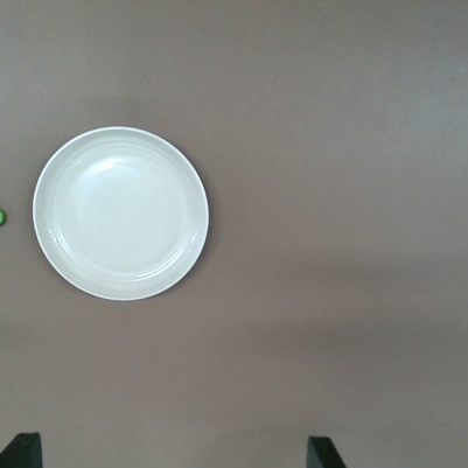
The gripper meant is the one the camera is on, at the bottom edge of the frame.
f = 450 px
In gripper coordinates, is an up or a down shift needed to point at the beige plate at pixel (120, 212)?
up
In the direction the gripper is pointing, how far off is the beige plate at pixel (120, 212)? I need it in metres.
0.387 metres
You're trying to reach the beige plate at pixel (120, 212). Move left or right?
left
